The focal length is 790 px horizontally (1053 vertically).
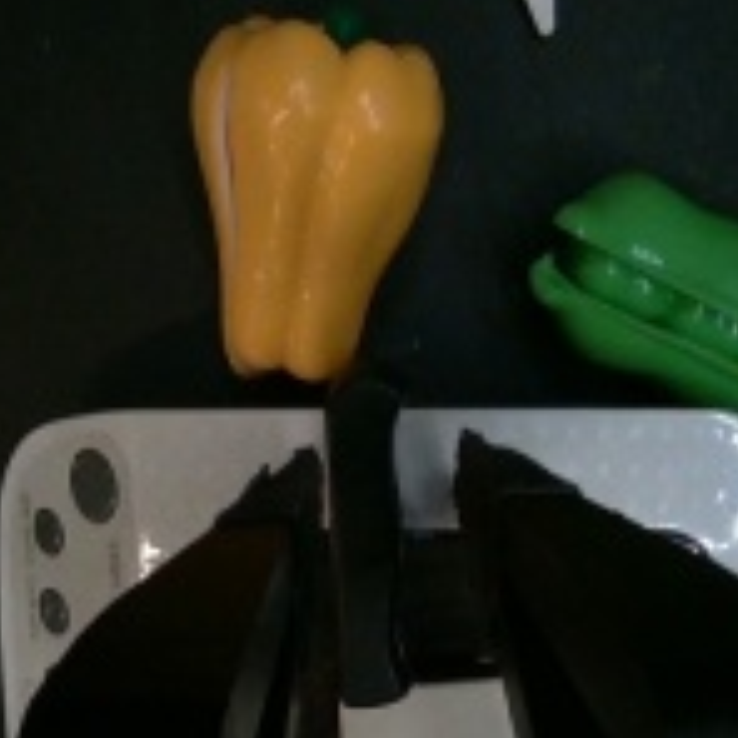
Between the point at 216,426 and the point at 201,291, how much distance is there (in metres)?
0.032

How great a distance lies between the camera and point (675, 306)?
15.9 cm

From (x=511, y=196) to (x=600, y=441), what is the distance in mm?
47

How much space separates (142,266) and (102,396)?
2.5cm

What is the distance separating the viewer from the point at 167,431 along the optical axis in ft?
0.533

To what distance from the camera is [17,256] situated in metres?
0.184

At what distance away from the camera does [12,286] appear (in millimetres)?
184

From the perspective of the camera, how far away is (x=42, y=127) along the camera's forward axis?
0.181 meters

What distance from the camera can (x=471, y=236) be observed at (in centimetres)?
18.2

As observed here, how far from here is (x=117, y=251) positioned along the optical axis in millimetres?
183

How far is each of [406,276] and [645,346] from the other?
5.4 centimetres

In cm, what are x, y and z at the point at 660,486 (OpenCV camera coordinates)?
(6.1, 1.8, 16.4)

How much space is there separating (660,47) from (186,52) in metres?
0.107

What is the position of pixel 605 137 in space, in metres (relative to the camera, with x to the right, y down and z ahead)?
(0.054, -0.039, 0.180)

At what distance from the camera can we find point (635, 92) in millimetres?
179

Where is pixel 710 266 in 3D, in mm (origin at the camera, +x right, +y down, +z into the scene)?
(68, -15, 158)

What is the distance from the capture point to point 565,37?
0.178 m

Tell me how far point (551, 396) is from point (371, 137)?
72mm
